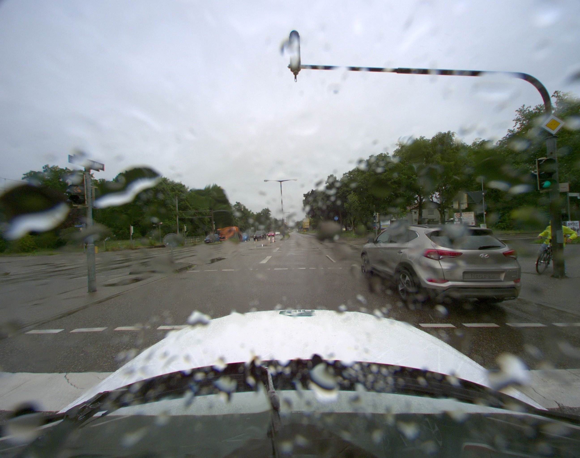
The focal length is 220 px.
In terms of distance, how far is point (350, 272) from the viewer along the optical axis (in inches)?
302

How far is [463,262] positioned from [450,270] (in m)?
0.23

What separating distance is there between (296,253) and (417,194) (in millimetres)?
40104

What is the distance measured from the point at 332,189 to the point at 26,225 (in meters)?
54.1

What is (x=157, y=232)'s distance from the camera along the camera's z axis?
47.8 metres

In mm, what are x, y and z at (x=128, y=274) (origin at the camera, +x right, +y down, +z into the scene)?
(-6618, 1838, 8648)

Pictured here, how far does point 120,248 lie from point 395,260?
38.2m

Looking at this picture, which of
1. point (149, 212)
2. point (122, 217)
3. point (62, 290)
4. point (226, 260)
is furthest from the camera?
point (149, 212)

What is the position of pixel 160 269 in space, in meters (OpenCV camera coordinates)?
(-5.29, 1.64, 8.58)

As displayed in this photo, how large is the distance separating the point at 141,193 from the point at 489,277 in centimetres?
5638

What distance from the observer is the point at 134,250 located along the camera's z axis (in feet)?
94.9

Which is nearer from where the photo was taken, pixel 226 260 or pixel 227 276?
pixel 227 276

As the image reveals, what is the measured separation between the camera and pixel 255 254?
45.8 feet

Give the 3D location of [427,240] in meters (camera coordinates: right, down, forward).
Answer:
(2.48, 0.24, 4.02)

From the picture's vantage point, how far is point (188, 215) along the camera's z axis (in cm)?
5885

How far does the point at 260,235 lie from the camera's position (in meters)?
41.5

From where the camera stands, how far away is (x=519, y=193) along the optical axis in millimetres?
27090

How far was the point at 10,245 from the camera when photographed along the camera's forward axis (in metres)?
3.81

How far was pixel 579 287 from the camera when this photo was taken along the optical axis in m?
5.00

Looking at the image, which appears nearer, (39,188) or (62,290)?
(62,290)

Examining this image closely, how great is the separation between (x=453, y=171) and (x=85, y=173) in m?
49.1

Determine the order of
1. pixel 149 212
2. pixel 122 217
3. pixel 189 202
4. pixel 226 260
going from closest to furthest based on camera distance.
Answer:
pixel 226 260 → pixel 122 217 → pixel 149 212 → pixel 189 202
